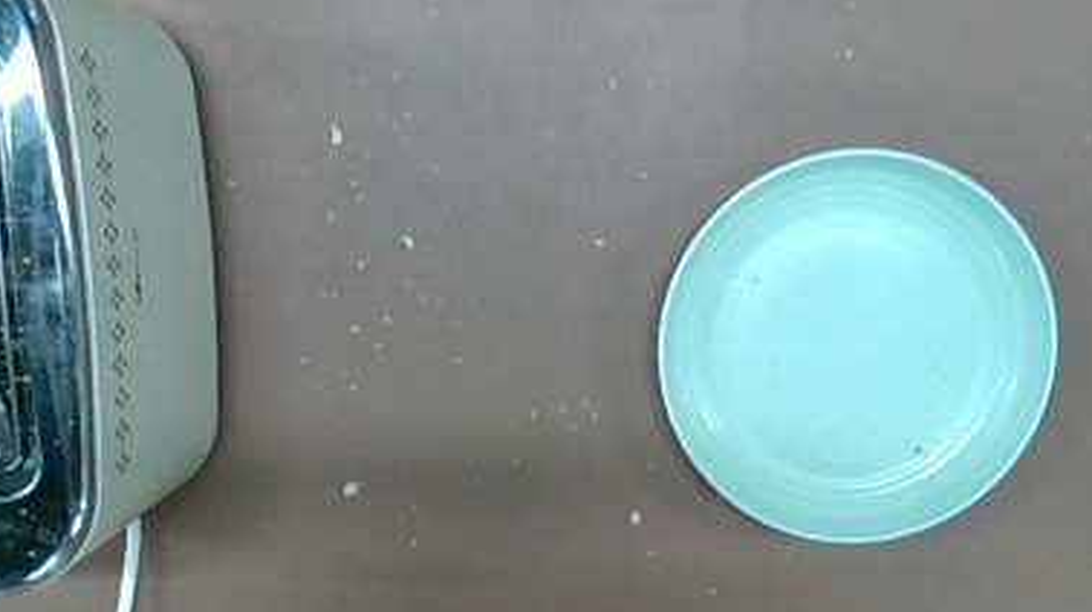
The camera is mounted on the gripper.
the pale green plate width, estimated (cm) = 19.9
front-most of the pale green plate, the toaster = toaster
